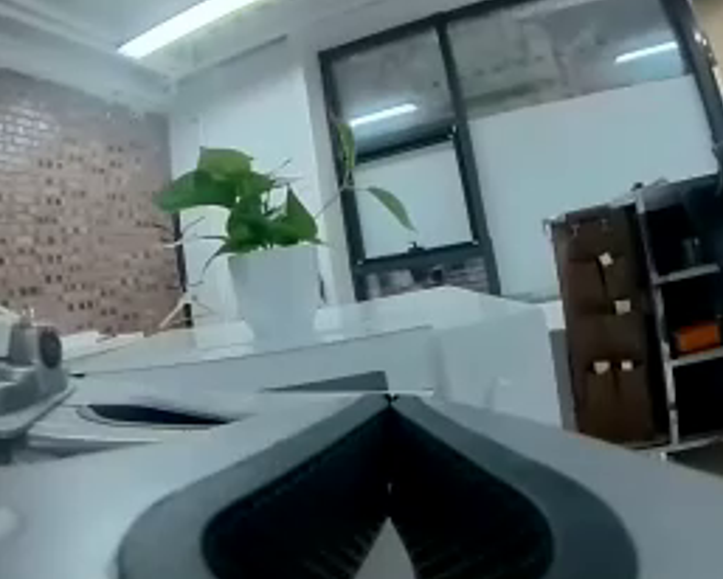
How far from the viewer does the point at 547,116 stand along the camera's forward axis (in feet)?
8.02

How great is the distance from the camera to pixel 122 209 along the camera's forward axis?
9.450 ft

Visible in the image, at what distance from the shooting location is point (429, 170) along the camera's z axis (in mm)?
2814

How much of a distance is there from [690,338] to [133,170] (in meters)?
3.54

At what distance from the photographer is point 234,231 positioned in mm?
416

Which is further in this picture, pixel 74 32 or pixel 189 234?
pixel 189 234

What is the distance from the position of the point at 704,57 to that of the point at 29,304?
174.03 inches

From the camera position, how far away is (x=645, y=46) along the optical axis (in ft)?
6.86

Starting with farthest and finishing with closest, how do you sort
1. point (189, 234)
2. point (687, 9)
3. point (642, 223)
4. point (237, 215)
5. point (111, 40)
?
point (189, 234) > point (111, 40) > point (687, 9) > point (642, 223) > point (237, 215)

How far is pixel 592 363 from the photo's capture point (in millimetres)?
1369

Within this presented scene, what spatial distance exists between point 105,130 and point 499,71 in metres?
2.87

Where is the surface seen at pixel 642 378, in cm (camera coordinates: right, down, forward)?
(95.1, 34.0, 129.8)

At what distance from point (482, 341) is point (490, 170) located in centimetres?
257.7

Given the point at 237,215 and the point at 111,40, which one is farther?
the point at 111,40

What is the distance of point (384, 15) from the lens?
8.359 feet

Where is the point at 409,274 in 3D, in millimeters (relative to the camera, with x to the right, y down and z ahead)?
(332, -103, 2950)

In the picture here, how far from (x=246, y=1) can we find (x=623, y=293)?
2.24m

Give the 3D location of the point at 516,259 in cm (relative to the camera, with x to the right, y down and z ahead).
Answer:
(102.4, -17.6, 270.1)

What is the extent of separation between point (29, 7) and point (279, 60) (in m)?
1.70

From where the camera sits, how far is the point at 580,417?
1415 millimetres

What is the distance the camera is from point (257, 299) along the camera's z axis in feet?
1.36

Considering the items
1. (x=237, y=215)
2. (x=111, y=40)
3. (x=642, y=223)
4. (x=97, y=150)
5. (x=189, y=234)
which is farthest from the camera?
(x=189, y=234)
